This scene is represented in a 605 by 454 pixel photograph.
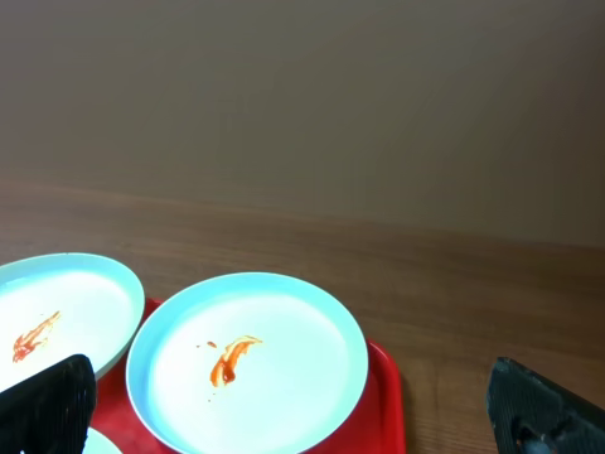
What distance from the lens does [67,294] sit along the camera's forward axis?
38.1 centimetres

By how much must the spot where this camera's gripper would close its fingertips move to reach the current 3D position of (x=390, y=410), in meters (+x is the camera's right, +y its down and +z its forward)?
(0.067, 0.100, 0.206)

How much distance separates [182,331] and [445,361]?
23.4 cm

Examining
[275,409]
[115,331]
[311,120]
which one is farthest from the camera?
[311,120]

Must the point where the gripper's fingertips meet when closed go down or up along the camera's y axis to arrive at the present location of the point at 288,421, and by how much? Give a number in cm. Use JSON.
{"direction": "down", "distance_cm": 10.1}

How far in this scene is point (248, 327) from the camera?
35.7 centimetres

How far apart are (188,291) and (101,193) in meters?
0.39

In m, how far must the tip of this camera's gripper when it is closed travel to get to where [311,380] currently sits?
0.23

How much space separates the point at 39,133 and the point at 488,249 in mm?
712

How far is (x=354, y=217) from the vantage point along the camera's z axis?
63.1cm

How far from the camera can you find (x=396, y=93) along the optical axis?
0.55m

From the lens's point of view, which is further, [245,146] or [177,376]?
[245,146]

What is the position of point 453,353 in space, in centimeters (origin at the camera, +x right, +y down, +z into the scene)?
(13.7, 11.6, 37.7)

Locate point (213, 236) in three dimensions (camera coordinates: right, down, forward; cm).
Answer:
(-12.1, 1.3, 55.4)

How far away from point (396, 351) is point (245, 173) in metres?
0.36

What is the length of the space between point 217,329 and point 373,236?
11.87 inches

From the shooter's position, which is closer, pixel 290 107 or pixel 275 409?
pixel 275 409

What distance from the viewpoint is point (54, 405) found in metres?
0.08

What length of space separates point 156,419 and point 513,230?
53.8cm

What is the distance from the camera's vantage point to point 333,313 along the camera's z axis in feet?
1.19

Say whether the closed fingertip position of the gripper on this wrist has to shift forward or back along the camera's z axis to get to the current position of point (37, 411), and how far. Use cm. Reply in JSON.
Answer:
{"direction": "back", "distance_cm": 2.2}

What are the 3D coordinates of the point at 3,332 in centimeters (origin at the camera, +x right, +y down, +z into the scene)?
(-25.5, 9.0, 33.8)

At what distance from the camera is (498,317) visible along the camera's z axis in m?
0.43

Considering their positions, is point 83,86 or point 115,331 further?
point 83,86

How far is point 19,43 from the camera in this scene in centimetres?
58.8

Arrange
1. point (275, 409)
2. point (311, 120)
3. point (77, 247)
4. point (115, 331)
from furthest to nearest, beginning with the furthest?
1. point (311, 120)
2. point (77, 247)
3. point (115, 331)
4. point (275, 409)

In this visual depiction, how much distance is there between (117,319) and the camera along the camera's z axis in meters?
0.35
